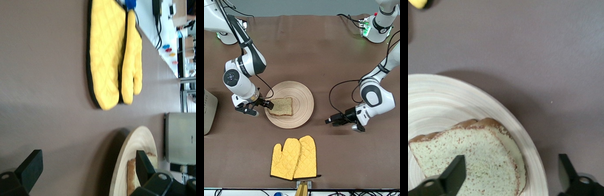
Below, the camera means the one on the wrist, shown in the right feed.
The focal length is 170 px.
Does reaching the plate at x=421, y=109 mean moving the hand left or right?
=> left
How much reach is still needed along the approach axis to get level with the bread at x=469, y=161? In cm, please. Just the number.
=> 2.7
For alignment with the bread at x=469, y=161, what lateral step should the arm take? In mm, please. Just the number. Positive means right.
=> -50
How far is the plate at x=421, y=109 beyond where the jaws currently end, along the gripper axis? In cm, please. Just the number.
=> 5.5
